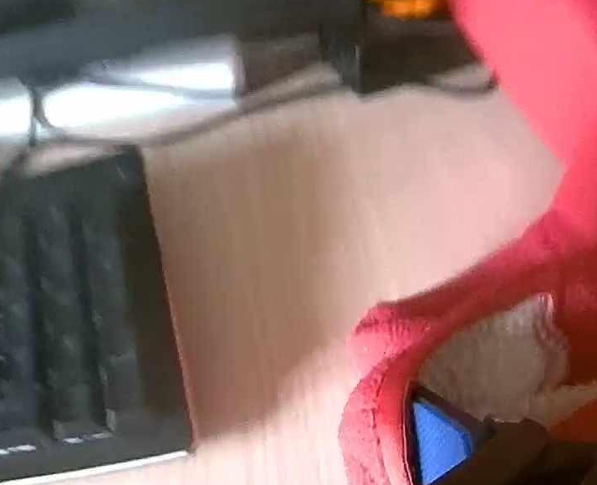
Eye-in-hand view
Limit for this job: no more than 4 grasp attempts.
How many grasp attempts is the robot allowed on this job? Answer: The robot is allowed up to 4 grasp attempts.
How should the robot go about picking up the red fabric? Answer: Pinch a fold of it gently and lift slowly so that it doesn't snag or drag across the desk.
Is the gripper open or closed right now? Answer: Too little of the gripper is in view to tell whether it is open or closed.
What is the distance between the camera and the wooden desk at pixel (271, 262) (cm)? Answer: 27.0 cm.
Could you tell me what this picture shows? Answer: It is a blurry close view of a light wood surface with a black keyboard on the left, red fabric on the right, cables near the top and part of a gripper with a blue pad at the bottom right.
